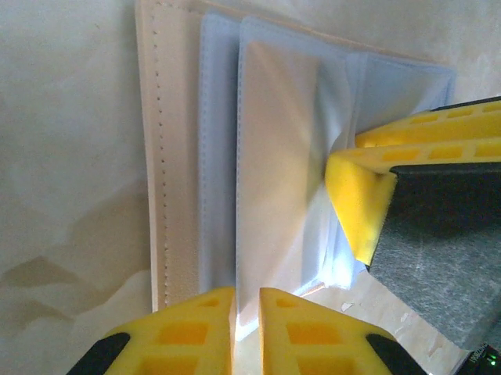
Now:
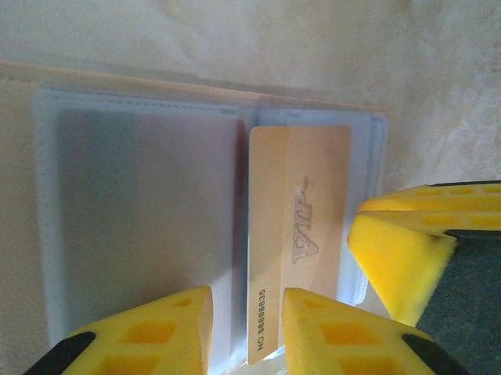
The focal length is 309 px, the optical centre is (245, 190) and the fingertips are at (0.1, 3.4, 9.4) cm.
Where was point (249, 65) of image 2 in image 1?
[336, 14]
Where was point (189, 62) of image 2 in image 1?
[294, 7]
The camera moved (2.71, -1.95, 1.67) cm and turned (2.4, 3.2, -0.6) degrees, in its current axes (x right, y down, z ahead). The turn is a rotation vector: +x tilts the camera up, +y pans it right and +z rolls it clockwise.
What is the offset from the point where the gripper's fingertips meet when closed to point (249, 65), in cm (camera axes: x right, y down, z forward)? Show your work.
In image 1: (336, 14)
Lens distortion: small
Corrected for the turn = (336, 14) rotated by (-2.4, -3.2, 0.6) degrees = (317, 34)
Shift in x = 317 - 249 = 68 px
Pixels from centre = 317 - 245 = 72 px
Depth = (focal length · move right - pixels from centre · move ahead) / shift = (309 · 2.71 - 72 · 1.67) / 68 = (837.39 - 120.24) / 68 = 717.15 / 68 = 10.5 cm
Right of the camera = (x - centre x) · depth / focal length = (249 - 245) · 10.5 / 309 = 0.1 cm
Down from the camera = (y - centre y) · depth / focal length = (65 - 190) · 10.5 / 309 = -4.2 cm
From the fingertips = (right, down, depth) - fingertips = (0.1, -4.2, 10.5) - (0.1, 3.4, 9.4) = (0.0, -7.6, 1.1) cm
If I closed now, would that point be between the fingertips? no
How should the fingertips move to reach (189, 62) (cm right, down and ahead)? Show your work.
In image 1: (294, 7)
Lens distortion: small
Corrected for the turn = (294, 7) rotated by (-2.4, -3.2, 0.6) degrees = (277, 26)
Shift in x = 277 - 189 = 88 px
Pixels from centre = 277 - 245 = 32 px
Depth = (focal length · move right - pixels from centre · move ahead) / shift = (309 · 2.71 - 32 · 1.67) / 88 = (837.39 - 53.44) / 88 = 783.95 / 88 = 8.9 cm
Right of the camera = (x - centre x) · depth / focal length = (189 - 245) · 8.9 / 309 = -1.6 cm
Down from the camera = (y - centre y) · depth / focal length = (62 - 190) · 8.9 / 309 = -3.7 cm
From the fingertips = (right, down, depth) - fingertips = (-1.6, -3.7, 8.9) - (0.1, 3.4, 9.4) = (-1.7, -7.1, -0.5) cm
If I closed now, would that point be between the fingertips? no
